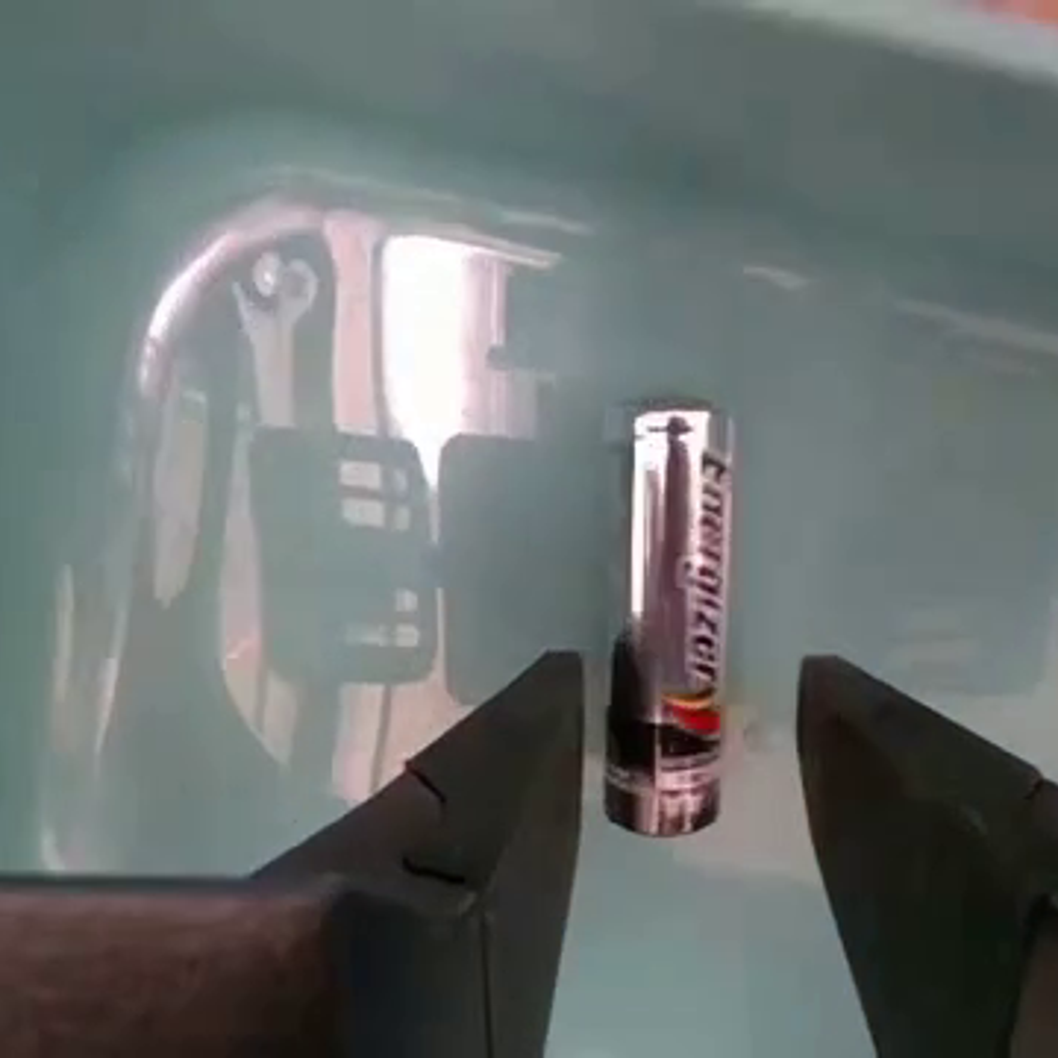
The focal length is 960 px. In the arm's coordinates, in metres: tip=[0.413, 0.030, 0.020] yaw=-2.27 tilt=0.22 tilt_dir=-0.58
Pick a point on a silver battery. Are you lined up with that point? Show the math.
Silver battery: at (665, 615)
Spot straight below the gripper: (698, 699)
Error right in the image ≈ -0.005 m
Error up in the image ≈ 0.010 m
Image right, in the arm's axes = (cos(yaw), sin(yaw)) = (cos(-2.27), sin(-2.27)) = (-0.644, -0.765)
Image up, in the arm's axes = (-sin(yaw), cos(yaw)) = (0.765, -0.644)
Move = error right × image right + error up × image up = -0.005 × (-0.644, -0.765) + 0.010 × (0.765, -0.644) = (0.011, -0.003) m
Goal = tip + move = (0.413, 0.030) + (0.011, -0.003) = (0.424, 0.027) m
Distance to move = √(0.011² + (-0.003)²) = 0.011 m
Lined up (within 0.02 m)? 0.011 < 0.02, so yes
